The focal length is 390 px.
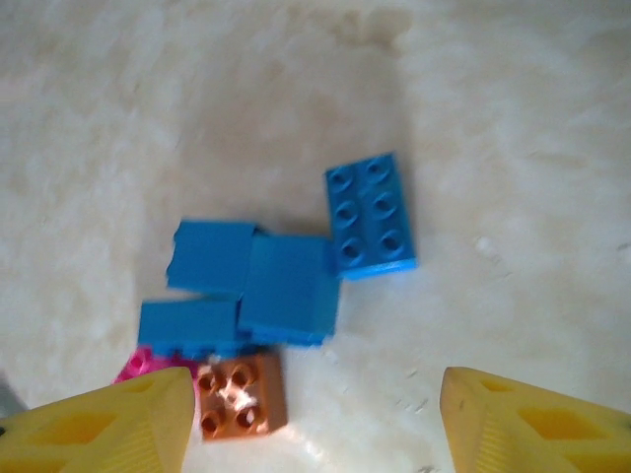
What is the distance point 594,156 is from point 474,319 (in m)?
0.082

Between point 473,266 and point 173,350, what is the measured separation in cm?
13.3

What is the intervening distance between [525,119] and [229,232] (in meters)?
0.138

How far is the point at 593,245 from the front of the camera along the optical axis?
0.489 feet

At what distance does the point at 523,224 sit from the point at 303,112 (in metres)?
0.120

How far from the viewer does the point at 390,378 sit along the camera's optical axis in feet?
0.529

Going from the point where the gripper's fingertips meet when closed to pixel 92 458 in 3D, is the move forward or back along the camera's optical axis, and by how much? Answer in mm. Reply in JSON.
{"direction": "back", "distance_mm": 38}

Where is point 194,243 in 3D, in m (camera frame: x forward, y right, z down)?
(0.170, -0.053, 0.001)

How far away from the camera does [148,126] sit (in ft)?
0.787

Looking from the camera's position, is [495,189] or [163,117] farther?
[163,117]

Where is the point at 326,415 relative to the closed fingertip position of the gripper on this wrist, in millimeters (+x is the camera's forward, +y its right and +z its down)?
(73, 4, 40)

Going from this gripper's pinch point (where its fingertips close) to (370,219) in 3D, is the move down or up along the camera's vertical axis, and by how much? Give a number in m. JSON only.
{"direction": "up", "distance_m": 0.044}

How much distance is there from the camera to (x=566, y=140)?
0.161 meters

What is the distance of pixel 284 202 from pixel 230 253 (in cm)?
4.6

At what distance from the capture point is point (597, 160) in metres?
0.155

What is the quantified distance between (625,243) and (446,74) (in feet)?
0.346

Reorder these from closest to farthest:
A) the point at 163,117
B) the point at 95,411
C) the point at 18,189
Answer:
the point at 95,411 → the point at 163,117 → the point at 18,189

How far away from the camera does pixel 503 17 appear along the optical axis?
0.182 m

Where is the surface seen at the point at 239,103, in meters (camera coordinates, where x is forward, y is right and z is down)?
(0.221, -0.044, -0.078)

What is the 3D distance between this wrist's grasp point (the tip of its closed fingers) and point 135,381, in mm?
41

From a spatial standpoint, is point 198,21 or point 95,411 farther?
point 198,21

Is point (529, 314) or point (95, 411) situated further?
point (529, 314)

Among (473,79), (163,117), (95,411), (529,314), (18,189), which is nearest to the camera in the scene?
(95,411)

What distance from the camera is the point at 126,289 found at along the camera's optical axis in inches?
8.50

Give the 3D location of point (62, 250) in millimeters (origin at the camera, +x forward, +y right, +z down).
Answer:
(239, -157, 6)

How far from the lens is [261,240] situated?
0.160 m

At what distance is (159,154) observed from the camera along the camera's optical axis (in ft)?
0.760
